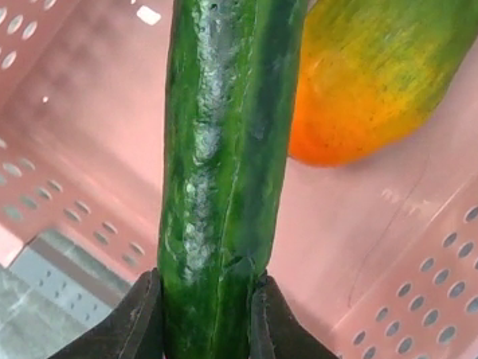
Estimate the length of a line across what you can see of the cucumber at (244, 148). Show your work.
Actual size ≈ 2.7 cm
Edge pixels: (165, 136), (287, 156)
Apparent size = √((287 − 165)² + (156 − 136)²) = 124 px
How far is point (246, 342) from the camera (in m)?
0.14
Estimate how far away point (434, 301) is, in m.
0.24
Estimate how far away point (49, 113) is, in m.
0.26
